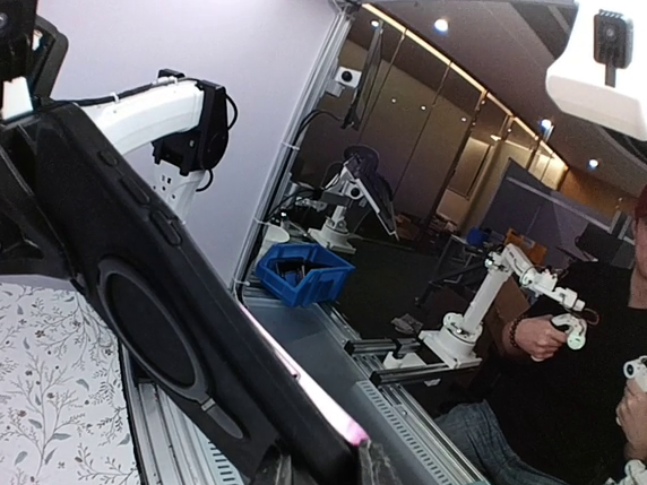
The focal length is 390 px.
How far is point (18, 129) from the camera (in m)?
0.132
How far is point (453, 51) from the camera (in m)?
3.645
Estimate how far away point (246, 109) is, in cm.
72.7
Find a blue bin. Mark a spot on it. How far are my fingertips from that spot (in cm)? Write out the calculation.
Where the fingertips would meet: pixel (323, 459), depth ≈ 9.4 cm
Blue bin: pixel (321, 285), depth ≈ 102.4 cm
Ahead = object depth − fingertip depth = 102.4 − 9.4 = 93.0 cm
Right of the fingertips ≈ -0.1 cm
Down from the fingertips ≈ 0.5 cm
Straight-line distance = √(ahead² + right² + down²) = √(93.0² + (-0.1)² + 0.5²) = 93.0 cm
